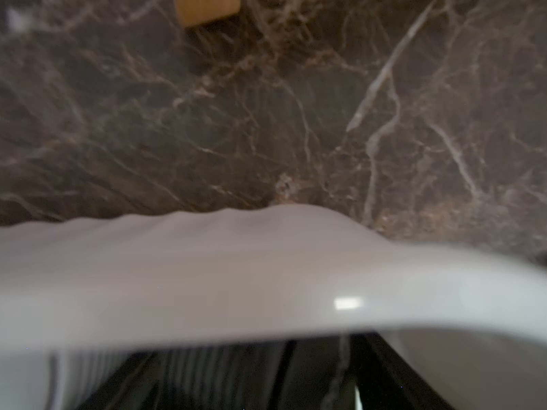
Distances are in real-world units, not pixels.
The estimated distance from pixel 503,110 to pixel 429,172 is 0.030 m.
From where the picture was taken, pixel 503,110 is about 0.083 m away.
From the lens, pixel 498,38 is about 0.076 m away.
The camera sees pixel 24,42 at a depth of 0.064 m.
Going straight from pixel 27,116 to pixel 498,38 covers 0.152 m.
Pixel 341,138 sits 0.080 m from the camera.
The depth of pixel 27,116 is 0.069 m.
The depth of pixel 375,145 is 0.082 m.
